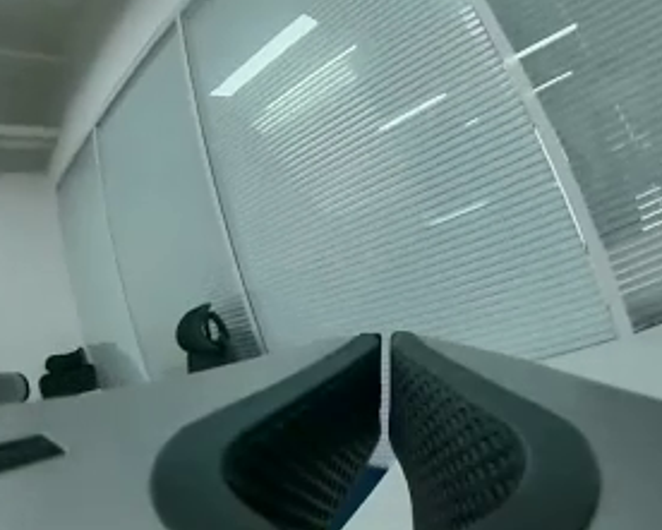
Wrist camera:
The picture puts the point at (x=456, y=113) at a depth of 67.9 centimetres.
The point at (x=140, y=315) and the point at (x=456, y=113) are 174.4 centimetres apart.
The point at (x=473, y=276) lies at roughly 75.0 centimetres from the camera.
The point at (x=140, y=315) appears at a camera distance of 179.7 centimetres.
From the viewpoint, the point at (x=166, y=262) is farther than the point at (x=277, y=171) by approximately 50.0 centimetres.
